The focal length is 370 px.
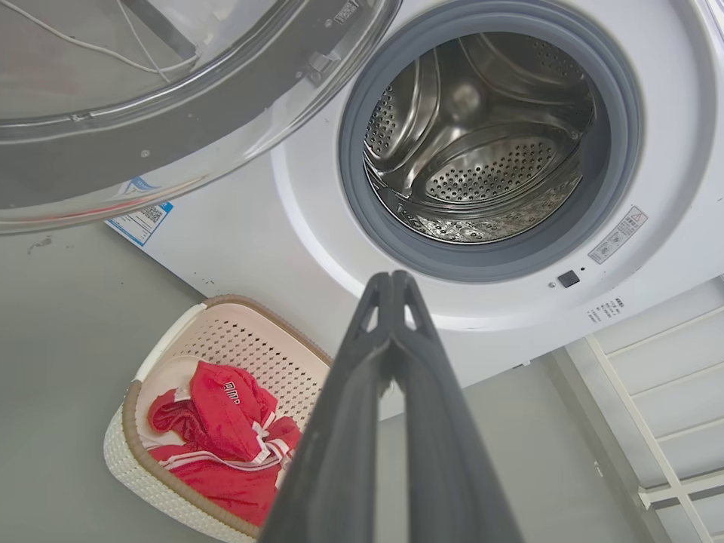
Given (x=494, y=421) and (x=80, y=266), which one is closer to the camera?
(x=80, y=266)

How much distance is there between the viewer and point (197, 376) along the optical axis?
0.509m

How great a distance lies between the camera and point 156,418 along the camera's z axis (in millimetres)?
491

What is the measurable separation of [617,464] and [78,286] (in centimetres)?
208.4

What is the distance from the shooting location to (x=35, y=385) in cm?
45.5

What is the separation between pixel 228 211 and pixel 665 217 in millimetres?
547

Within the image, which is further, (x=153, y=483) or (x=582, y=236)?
(x=582, y=236)

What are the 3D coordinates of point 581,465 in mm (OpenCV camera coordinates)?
(867, 776, 1404)

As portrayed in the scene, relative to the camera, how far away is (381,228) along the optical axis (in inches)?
19.63

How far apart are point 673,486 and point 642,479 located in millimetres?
133

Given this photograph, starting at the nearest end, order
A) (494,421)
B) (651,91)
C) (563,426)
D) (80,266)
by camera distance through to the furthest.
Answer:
1. (651,91)
2. (80,266)
3. (494,421)
4. (563,426)

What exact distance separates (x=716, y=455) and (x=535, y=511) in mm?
1005

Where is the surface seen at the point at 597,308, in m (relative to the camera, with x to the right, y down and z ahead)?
(0.322, 0.052, 0.482)

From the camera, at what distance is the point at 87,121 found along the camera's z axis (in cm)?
24.3

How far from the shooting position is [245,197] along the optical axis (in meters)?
0.489

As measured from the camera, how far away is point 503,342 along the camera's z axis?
1.808 feet

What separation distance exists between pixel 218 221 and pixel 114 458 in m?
0.292

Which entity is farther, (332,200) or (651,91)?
(332,200)

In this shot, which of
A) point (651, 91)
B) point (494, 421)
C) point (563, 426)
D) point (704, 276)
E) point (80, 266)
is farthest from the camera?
point (563, 426)

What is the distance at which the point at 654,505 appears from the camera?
1.501m

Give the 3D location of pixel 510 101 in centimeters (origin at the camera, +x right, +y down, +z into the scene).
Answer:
(29.1, -33.5, 69.7)

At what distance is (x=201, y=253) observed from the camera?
566 mm

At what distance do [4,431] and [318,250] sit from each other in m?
0.394
